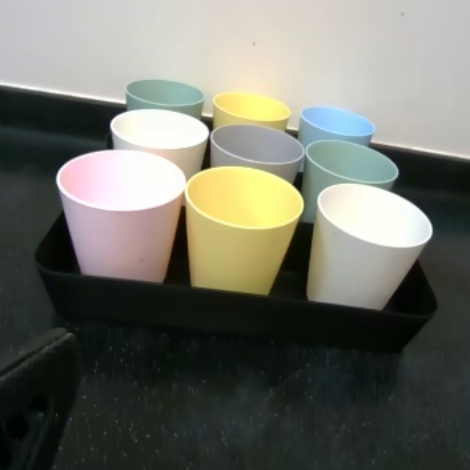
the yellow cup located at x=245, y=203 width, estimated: 0.06m
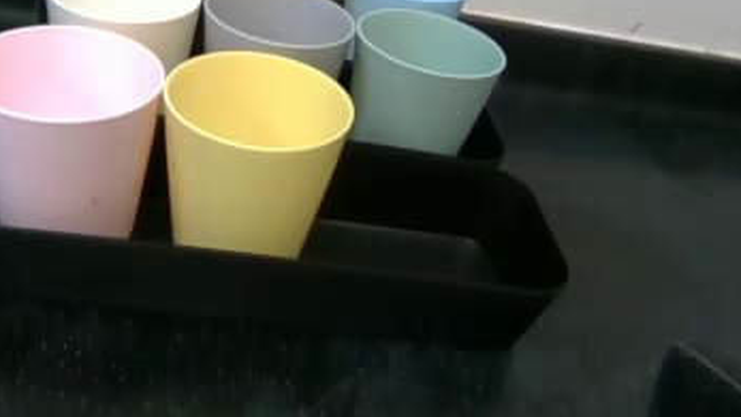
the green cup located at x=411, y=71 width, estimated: 0.07m
